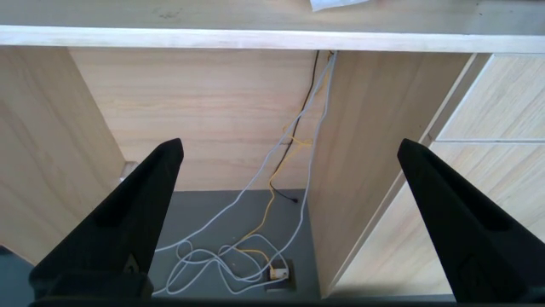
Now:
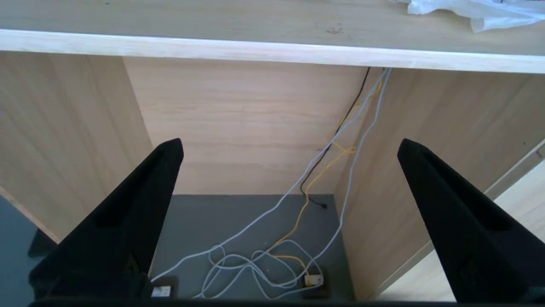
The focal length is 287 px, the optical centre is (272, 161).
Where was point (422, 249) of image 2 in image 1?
[359, 239]
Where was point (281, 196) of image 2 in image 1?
[252, 191]
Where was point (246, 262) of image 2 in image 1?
[212, 256]
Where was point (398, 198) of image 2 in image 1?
[344, 189]
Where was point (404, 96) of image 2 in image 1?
[346, 86]
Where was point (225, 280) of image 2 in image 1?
[190, 274]
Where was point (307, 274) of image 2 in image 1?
[271, 267]
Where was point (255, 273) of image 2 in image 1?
[220, 267]
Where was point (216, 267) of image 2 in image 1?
[182, 262]
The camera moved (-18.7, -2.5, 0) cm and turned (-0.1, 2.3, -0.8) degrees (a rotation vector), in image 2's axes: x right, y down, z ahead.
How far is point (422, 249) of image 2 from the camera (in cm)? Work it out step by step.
Match in image 1: (359, 239)
Lens distortion: small
Corrected for the turn = (359, 239) rotated by (0.1, -2.3, 0.8) degrees = (345, 239)
Disparity in x = 345 - 422 = -77 px
Pixels from centre = 345 - 272 = 73 px
Depth = (focal length × move right - pixels from centre × move ahead) / disparity = (287 × (-18.7) - 73 × 0) / (-77) = (-5366.9 - 0) / (-77) = -5366.9 / (-77) = 69.7 cm
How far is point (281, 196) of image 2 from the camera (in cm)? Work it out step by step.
Match in image 1: (252, 191)
Lens distortion: small
Corrected for the turn = (252, 191) rotated by (0.1, -2.3, 0.8) degrees = (240, 190)
Disparity in x = 240 - 281 = -41 px
Pixels from centre = 240 - 272 = -32 px
Depth = (focal length × move right - pixels from centre × move ahead) / disparity = (287 × (-18.7) - (-32) × 0) / (-41) = (-5366.9 - 0) / (-41) = -5366.9 / (-41) = 130.9 cm
